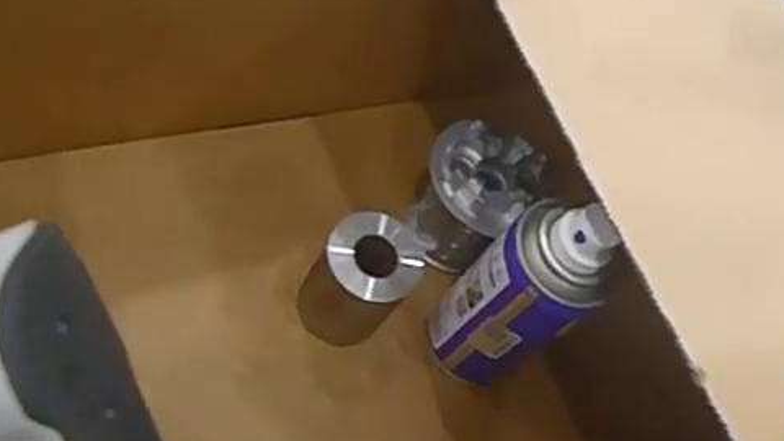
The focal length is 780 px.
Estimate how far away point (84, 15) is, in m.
0.257
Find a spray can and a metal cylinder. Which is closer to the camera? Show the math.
Spray can: pixel (538, 283), depth ≈ 26.7 cm
Metal cylinder: pixel (369, 265), depth ≈ 31.2 cm
Compare the depths: 26.7 < 31.2
Closer to the camera: spray can
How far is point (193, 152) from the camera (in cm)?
34.3
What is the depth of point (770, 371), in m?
0.226
